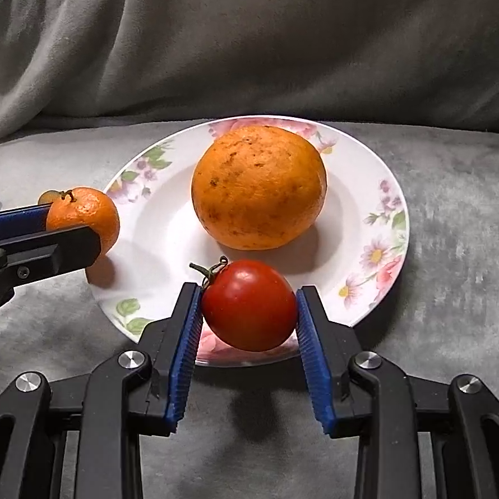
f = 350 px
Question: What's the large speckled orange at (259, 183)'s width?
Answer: Approx. 68 millimeters

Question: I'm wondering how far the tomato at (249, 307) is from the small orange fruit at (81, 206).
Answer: Approx. 91 millimeters

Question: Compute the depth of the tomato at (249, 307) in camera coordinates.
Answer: Approx. 104 millimeters

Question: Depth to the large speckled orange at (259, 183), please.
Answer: Approx. 155 millimeters

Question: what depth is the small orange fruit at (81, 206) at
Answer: Approx. 144 millimeters

